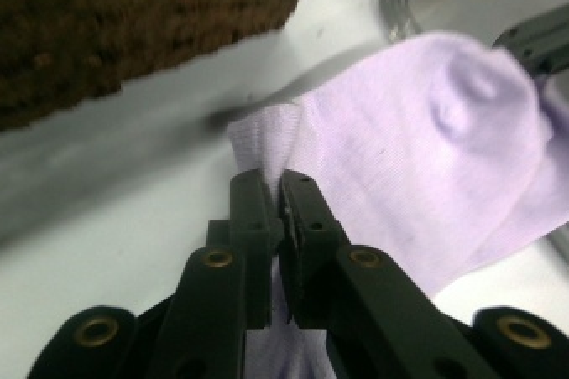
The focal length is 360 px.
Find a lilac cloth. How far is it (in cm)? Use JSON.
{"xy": [445, 158], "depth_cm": 13.8}
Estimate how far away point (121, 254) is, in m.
0.107
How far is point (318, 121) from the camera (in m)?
0.118
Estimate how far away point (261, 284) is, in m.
0.073
